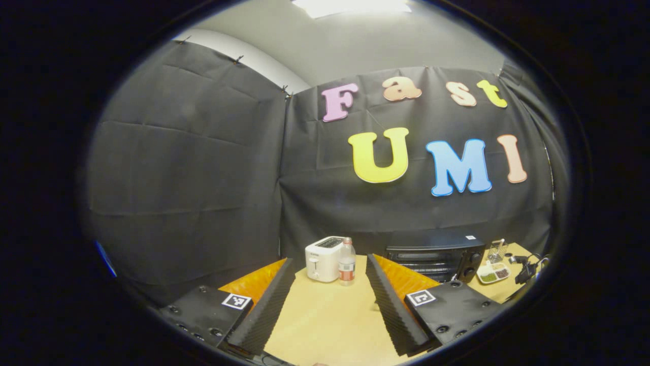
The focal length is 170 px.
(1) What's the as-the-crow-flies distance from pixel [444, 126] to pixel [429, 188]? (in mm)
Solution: 443 millimetres
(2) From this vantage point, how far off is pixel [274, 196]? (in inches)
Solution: 40.3 inches
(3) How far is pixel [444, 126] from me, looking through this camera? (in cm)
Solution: 70.3 centimetres
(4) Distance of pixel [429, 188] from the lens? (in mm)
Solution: 725 millimetres
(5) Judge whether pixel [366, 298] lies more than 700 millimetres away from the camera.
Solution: no
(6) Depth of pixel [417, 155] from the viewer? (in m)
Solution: 0.778 metres
